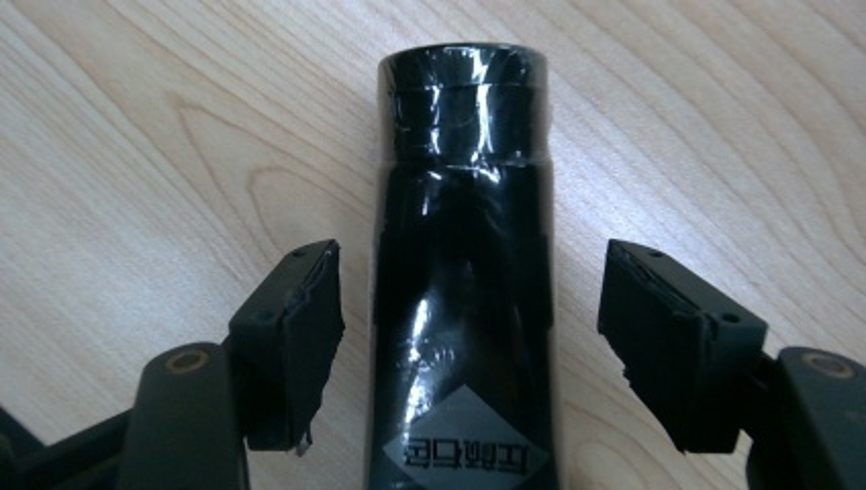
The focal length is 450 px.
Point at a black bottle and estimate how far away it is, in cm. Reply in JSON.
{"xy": [462, 274], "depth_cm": 8.5}
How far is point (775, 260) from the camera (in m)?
0.123
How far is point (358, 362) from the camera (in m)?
0.126
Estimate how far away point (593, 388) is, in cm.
12.6
